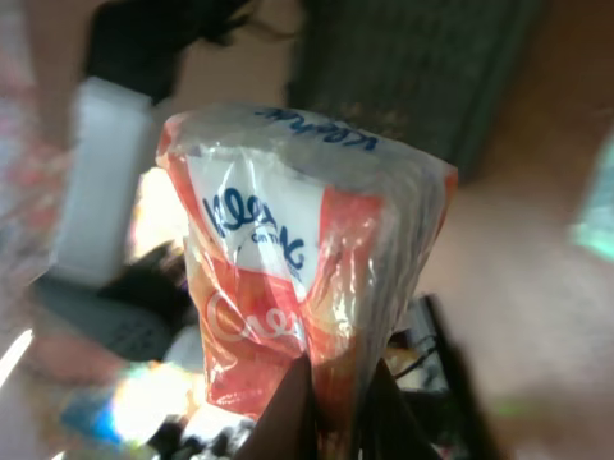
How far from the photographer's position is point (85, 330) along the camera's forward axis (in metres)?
0.400

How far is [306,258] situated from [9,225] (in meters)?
3.284

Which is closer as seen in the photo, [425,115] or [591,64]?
[591,64]

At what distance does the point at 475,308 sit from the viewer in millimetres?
520

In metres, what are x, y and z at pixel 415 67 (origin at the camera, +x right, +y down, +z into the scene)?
(0.138, -0.207, 0.518)

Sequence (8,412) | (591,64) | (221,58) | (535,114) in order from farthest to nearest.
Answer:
(8,412)
(221,58)
(535,114)
(591,64)

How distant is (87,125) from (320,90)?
281 millimetres

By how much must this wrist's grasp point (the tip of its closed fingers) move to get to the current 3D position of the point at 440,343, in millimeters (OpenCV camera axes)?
(185, 126, 484)

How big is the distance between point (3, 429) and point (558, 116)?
3.996m

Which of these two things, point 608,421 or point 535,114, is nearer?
point 608,421

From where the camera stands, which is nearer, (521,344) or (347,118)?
(521,344)

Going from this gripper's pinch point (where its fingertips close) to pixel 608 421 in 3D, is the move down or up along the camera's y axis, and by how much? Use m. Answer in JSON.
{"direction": "down", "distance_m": 0.113}

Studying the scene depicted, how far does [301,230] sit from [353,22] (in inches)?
18.87

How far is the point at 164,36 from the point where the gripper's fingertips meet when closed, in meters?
0.314

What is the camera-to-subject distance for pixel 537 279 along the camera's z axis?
0.409 m

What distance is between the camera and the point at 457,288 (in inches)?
22.61

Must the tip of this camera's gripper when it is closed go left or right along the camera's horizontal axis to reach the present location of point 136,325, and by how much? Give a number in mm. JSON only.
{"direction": "left", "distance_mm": 165}

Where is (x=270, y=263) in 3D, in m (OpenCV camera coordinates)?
(-0.007, 0.007, 0.087)

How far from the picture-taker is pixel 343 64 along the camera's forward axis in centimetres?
51.1

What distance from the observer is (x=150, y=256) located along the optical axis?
42.5cm

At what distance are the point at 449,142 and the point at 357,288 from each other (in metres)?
0.561

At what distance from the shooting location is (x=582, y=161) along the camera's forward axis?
14.59 inches

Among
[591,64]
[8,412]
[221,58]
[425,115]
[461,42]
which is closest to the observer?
[591,64]

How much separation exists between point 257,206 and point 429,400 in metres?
0.485

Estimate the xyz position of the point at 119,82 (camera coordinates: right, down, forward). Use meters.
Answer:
(-0.146, -0.116, 0.333)

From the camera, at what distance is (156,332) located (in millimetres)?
401

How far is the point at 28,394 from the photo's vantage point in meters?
3.186
